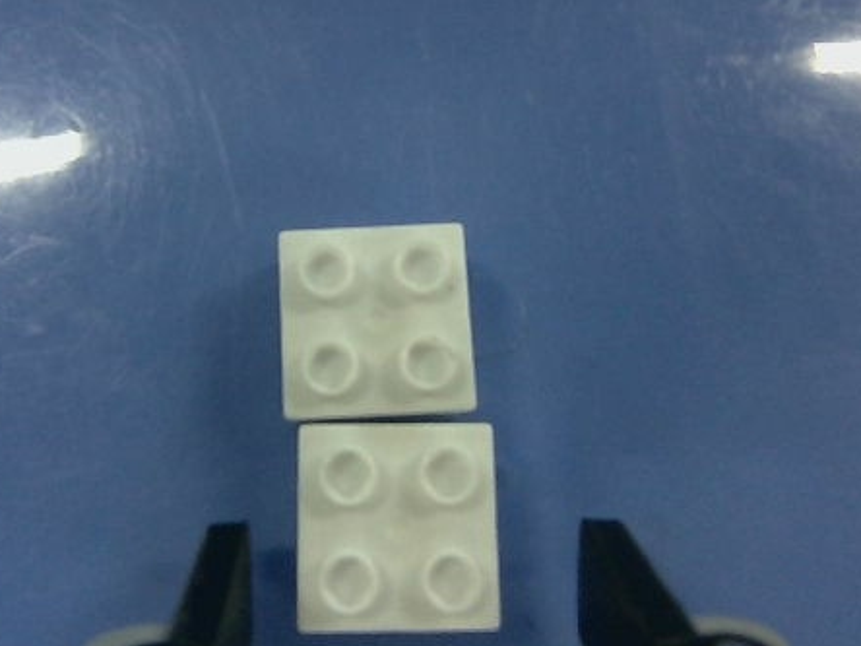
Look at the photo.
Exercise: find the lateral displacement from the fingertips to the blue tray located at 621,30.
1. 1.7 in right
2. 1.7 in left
1
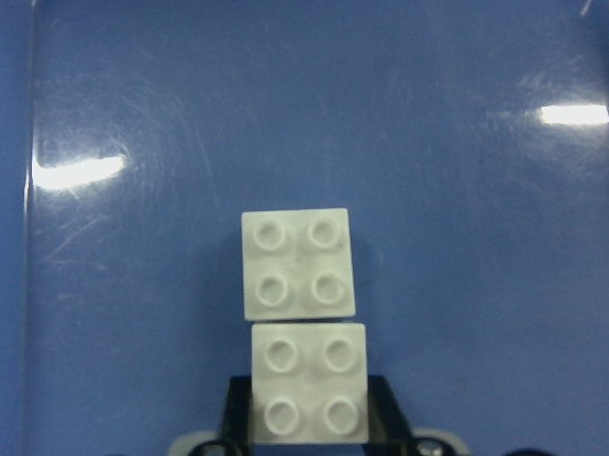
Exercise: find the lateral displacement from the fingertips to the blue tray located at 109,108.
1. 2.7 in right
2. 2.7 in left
2
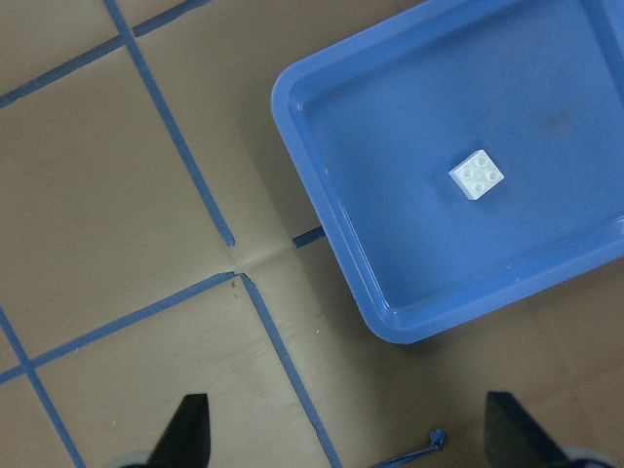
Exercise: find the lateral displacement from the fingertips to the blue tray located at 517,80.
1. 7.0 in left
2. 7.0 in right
2
